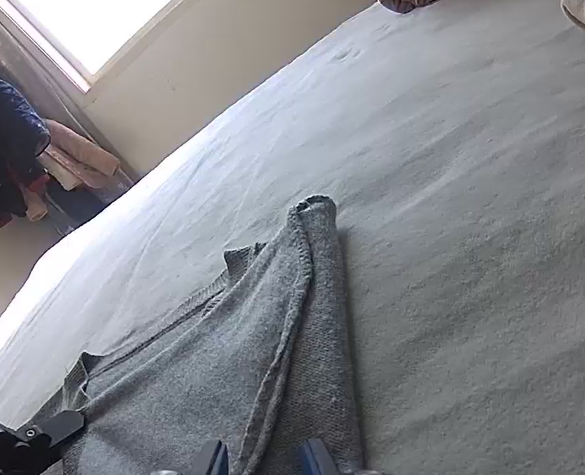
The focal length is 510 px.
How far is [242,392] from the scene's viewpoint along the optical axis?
0.629 feet

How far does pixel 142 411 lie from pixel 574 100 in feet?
0.837

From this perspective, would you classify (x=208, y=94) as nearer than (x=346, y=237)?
No

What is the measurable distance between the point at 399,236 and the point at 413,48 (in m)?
0.347

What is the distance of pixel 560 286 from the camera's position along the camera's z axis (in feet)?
0.450

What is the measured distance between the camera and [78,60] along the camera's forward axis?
7.766 feet

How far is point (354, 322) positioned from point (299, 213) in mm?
85

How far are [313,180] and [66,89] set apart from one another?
7.800ft

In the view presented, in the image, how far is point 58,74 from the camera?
90.04 inches

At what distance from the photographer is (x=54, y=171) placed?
2.255 meters

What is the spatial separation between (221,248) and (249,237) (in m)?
0.040

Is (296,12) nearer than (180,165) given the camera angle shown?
No

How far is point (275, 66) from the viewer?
7.272 ft

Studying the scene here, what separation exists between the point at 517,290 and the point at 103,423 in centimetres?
20.8

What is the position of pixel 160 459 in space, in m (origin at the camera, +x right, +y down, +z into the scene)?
(-0.052, 0.086, 0.183)

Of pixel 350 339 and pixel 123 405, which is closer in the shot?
pixel 350 339

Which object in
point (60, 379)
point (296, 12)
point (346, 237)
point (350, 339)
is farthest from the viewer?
point (296, 12)

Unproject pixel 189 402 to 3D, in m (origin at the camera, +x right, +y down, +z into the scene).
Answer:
(-0.045, 0.071, 0.212)

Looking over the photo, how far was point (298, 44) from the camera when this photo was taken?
2165 mm

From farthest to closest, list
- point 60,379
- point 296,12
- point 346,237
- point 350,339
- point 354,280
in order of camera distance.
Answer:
point 296,12, point 60,379, point 346,237, point 354,280, point 350,339

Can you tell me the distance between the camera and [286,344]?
188 mm

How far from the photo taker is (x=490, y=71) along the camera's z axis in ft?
1.008

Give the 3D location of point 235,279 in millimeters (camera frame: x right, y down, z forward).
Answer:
(-34, 25, 305)
